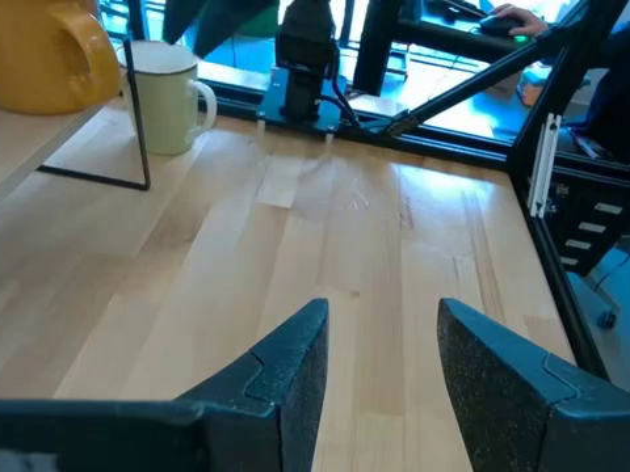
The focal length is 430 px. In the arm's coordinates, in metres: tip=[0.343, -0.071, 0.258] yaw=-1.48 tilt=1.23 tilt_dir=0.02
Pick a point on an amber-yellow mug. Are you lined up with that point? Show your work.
Amber-yellow mug: pixel (40, 58)
Where the gripper would land, going straight down: below the image
Error right in the image ≈ -0.230 m
Error up in the image ≈ 0.255 m
Image right, in the arm's axes = (cos(yaw), sin(yaw)) = (cos(-1.48), sin(-1.48)) = (0.091, -0.996)
Image up, in the arm's axes = (-sin(yaw), cos(yaw)) = (0.996, 0.091)
Move = error right · image right + error up · image up = -0.230 · (0.091, -0.996) + 0.255 · (0.996, 0.091) = (0.233, 0.252) m
Target = tip + move = (0.343, -0.071) + (0.233, 0.252) = (0.576, 0.181) m
Distance to move = √(0.233² + 0.252²) = 0.343 m
Lined up (within 0.02 m)? 0.343 ≥ 0.02, so no
